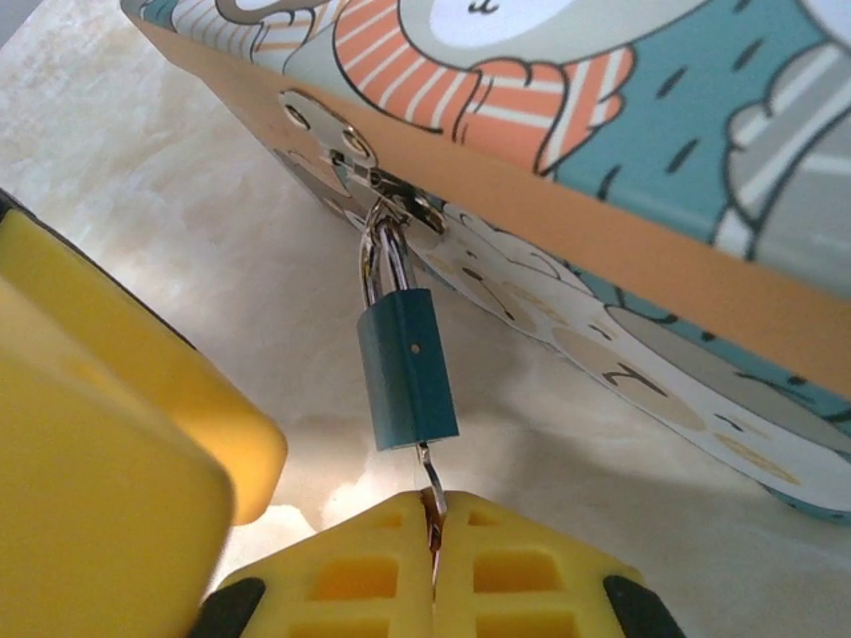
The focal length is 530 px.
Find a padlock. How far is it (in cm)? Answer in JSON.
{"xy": [406, 372], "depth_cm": 8.9}
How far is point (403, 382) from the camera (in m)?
0.088
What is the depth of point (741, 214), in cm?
3.7
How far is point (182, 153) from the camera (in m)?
0.228
